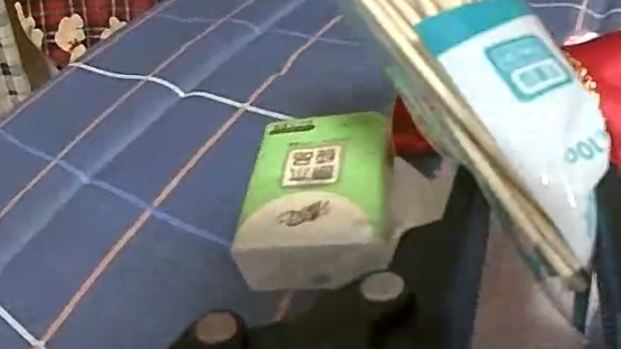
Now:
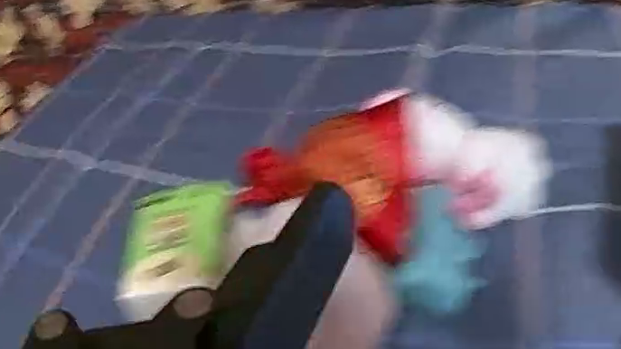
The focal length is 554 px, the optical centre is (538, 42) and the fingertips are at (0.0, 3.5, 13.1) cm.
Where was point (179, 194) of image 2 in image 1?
[320, 124]
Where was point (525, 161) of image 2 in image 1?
out of view
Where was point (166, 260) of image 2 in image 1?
[308, 203]
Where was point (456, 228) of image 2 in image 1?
out of view
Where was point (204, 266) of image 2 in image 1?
[362, 217]
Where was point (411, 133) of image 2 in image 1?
out of view
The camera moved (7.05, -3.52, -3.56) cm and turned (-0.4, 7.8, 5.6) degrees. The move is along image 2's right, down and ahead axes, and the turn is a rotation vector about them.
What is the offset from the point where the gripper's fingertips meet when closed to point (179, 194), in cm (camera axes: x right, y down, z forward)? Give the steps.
In image 1: (320, 124)
Lens distortion: too large to triangulate
Estimated depth ≈ 21.9 cm
Right of the camera ≈ -17.3 cm
Down from the camera ≈ 7.4 cm
Offset = (right, down, depth) - fingertips = (-17.3, 7.4, 21.9) - (0.0, 3.5, 13.1) = (-17.3, 3.9, 8.8) cm
Between the fingers? no
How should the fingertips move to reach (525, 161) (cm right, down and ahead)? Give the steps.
In image 1: out of view, so can't triangulate
Estimated depth ≈ 28.3 cm
Right of the camera = (x - centre x) × depth / focal length = (525 - 538) × 28.3 / 554 = -0.7 cm
Down from the camera = (y - centre y) × depth / focal length = (161 - 42) × 28.3 / 554 = 6.1 cm
Offset = (right, down, depth) - fingertips = (-0.7, 6.1, 28.3) - (0.0, 3.5, 13.1) = (-0.7, 2.6, 15.2) cm
Between the fingers? no
